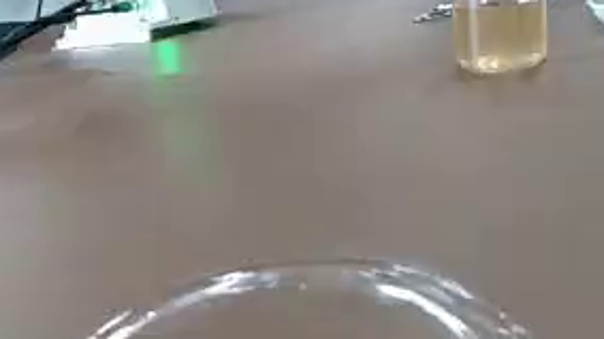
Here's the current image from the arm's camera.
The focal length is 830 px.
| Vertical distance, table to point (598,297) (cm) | 0 |
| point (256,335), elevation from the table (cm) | 6 |
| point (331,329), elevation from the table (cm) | 6 |
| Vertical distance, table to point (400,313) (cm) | 7 |
